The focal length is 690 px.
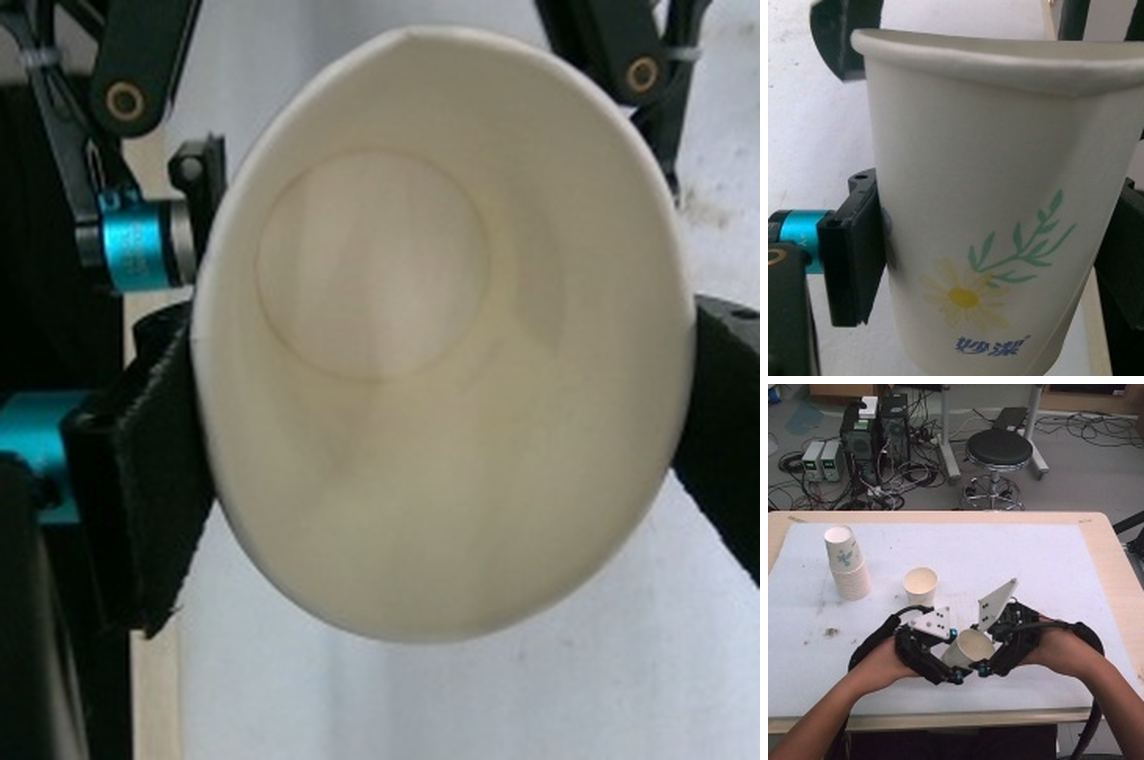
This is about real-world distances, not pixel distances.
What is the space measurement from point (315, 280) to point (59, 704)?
0.094 meters

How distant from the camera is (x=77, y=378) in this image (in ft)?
1.017

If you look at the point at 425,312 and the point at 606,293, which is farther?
the point at 425,312

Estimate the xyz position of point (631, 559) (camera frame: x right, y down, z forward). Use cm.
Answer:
(7.5, 5.3, 20.4)

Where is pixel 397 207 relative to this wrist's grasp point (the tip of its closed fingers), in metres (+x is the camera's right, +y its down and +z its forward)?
(-0.007, -0.038, 0.015)

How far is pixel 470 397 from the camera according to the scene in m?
0.130

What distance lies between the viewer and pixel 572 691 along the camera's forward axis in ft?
0.642

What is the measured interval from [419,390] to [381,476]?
2.8 cm

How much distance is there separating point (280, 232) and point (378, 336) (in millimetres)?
29

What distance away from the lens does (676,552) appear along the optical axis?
20.5cm

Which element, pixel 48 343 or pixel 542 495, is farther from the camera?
pixel 48 343

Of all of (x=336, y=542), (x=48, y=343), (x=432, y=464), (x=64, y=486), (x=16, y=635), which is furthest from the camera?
(x=48, y=343)

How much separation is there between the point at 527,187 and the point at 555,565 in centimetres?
5.8

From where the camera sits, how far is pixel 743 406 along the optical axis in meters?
0.086

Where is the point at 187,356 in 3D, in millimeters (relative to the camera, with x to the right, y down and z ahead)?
(-24, -3, 87)

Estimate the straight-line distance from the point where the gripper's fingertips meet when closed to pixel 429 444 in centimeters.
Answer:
1.1

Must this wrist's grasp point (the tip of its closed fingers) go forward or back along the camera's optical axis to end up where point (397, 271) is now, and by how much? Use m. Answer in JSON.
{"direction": "forward", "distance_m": 0.022}

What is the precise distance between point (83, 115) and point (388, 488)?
0.243ft

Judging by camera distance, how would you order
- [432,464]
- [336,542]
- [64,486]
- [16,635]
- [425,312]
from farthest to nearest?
[425,312], [432,464], [336,542], [64,486], [16,635]

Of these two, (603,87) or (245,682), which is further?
(245,682)

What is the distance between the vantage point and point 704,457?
9.4cm

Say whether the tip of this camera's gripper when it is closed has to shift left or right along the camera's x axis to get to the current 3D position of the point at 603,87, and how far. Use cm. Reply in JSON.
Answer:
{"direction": "right", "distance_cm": 2.6}

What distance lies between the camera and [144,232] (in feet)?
0.318

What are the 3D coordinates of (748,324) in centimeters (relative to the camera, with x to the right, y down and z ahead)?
(5.0, -0.8, 9.2)

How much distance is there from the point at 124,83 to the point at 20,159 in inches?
10.40

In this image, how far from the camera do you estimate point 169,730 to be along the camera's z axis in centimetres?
18.9

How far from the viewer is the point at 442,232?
0.130 meters
